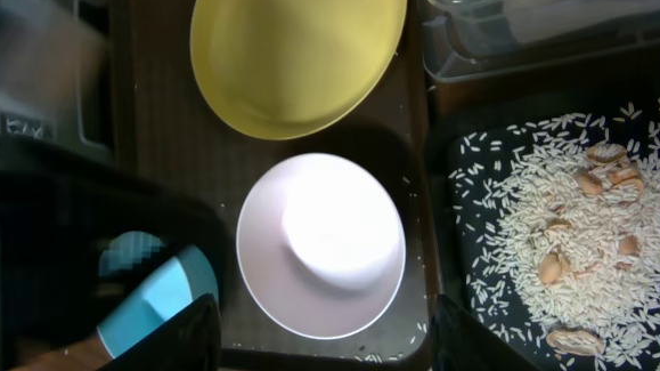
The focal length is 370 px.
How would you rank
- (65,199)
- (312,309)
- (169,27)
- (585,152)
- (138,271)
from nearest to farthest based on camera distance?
1. (65,199)
2. (138,271)
3. (585,152)
4. (312,309)
5. (169,27)

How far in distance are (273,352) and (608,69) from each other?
11.95 inches

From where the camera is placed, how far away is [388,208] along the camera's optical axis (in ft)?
0.842

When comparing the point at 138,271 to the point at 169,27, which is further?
the point at 169,27

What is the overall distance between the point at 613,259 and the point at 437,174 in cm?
11.0

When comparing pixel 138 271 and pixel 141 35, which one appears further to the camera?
pixel 141 35

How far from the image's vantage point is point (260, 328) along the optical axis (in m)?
0.306

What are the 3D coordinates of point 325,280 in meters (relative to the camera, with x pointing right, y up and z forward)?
(-0.004, -0.072, 0.281)

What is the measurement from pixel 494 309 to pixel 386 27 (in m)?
0.205

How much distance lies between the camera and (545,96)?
22.6cm

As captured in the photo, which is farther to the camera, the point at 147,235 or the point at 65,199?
the point at 147,235

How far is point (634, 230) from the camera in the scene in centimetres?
20.9

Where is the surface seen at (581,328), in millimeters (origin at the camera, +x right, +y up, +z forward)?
(149, -84, 220)

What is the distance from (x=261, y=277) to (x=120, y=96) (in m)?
0.255

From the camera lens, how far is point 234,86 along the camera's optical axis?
319mm

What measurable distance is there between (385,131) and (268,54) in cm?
12.2

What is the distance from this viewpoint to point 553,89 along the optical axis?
22.8cm

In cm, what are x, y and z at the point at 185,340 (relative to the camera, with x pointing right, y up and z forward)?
(-3.3, -3.6, 8.3)

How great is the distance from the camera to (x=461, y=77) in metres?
0.249

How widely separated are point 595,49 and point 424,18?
4.11 inches

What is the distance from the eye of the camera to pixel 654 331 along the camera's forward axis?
208 millimetres

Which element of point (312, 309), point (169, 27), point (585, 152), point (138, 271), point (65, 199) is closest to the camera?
point (65, 199)

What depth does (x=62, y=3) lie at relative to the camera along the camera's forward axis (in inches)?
13.84
